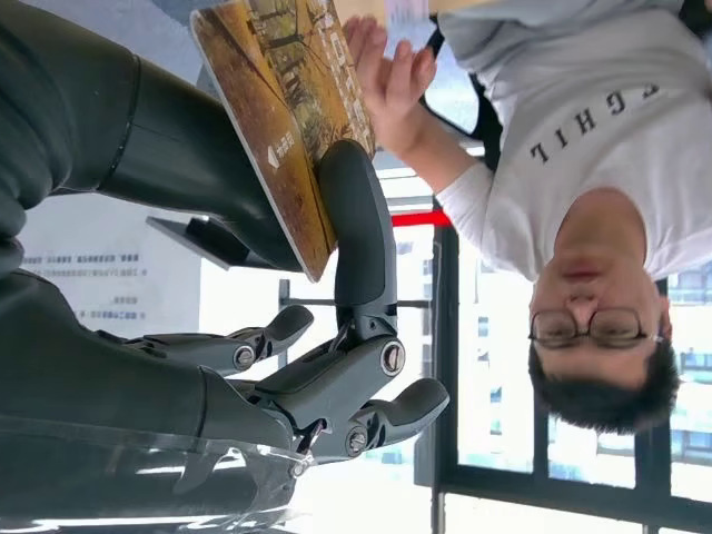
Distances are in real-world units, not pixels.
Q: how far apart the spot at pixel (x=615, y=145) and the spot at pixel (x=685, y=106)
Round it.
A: approx 0.1 m
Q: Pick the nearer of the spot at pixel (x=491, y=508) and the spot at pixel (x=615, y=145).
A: That's the spot at pixel (x=615, y=145).
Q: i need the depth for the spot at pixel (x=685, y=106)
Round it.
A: 0.7 m.
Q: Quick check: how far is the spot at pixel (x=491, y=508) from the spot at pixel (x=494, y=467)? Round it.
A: About 0.3 m, straight-line.
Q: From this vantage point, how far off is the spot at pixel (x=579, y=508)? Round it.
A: Maybe 2.9 m.
